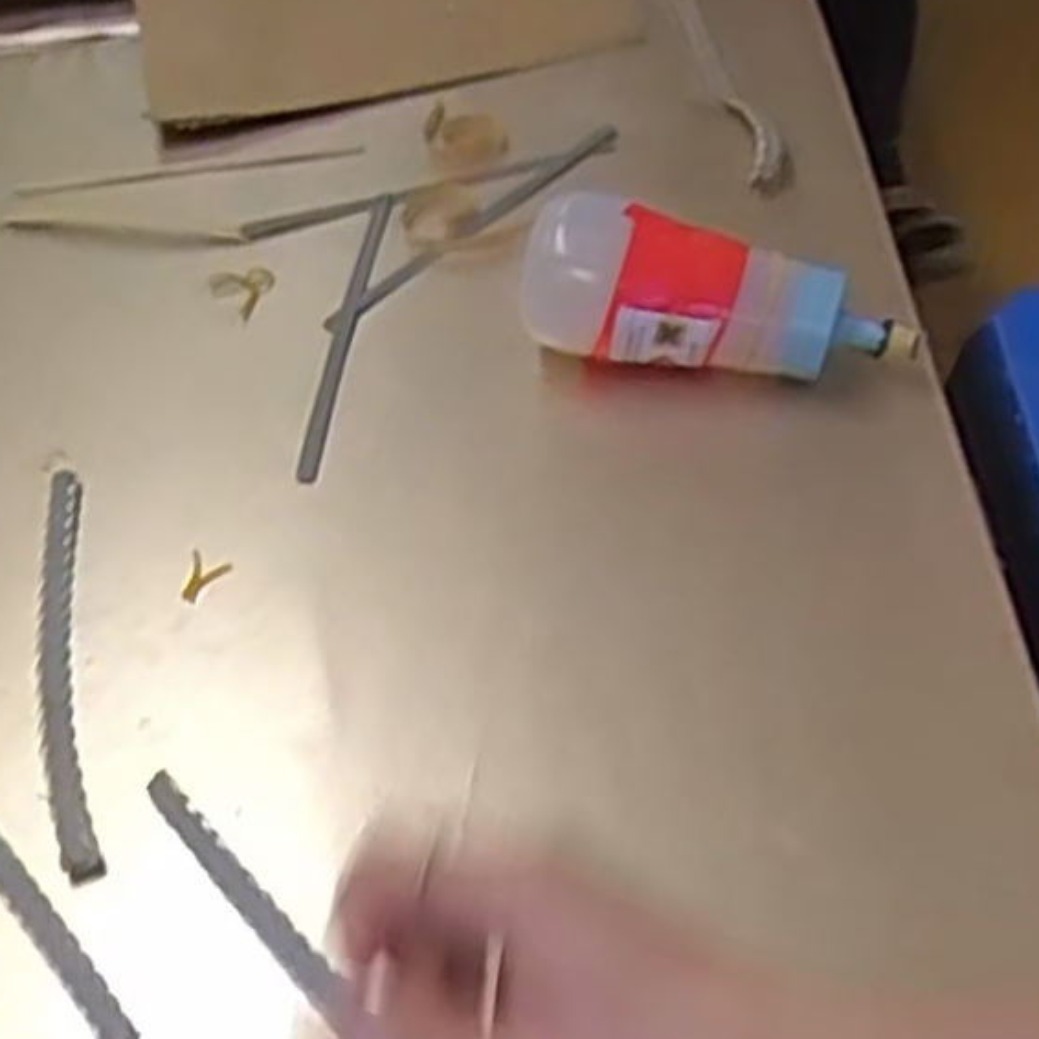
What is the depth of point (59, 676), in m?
0.543
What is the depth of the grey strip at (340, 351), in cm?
64.2
